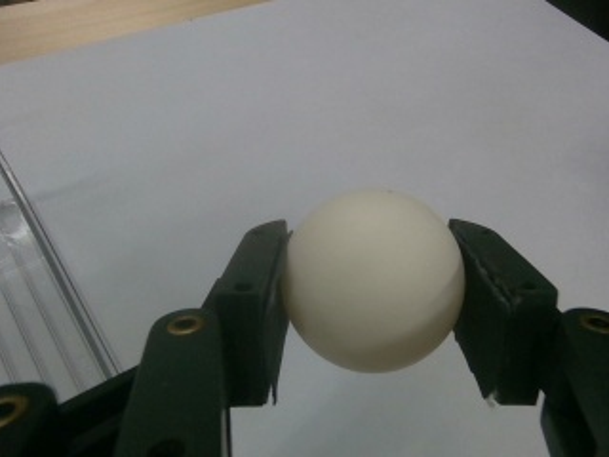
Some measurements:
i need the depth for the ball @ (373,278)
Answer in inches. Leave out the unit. 2.5
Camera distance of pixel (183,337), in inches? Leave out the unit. 2.7
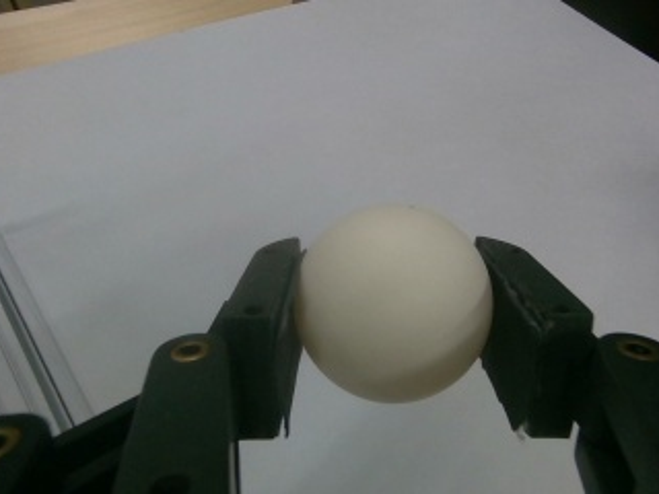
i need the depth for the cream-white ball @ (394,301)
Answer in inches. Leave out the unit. 2.6
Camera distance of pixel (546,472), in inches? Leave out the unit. 8.1
